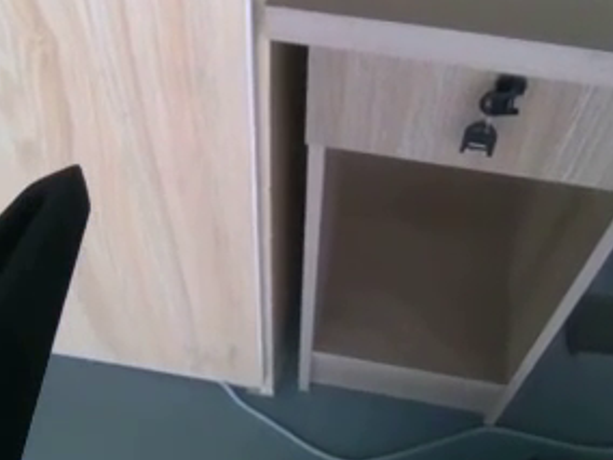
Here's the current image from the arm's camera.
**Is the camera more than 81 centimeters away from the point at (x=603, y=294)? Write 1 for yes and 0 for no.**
1

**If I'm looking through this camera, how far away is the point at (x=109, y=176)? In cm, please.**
60.7

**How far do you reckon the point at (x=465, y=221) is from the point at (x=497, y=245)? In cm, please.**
5.8

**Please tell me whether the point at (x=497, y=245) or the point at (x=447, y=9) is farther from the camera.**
point at (x=497, y=245)

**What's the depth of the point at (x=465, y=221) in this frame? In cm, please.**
105.1

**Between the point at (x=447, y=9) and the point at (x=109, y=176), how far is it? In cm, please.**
31.2

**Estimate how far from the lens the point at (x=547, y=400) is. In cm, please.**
102.5

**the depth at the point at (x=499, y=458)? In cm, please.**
97.1

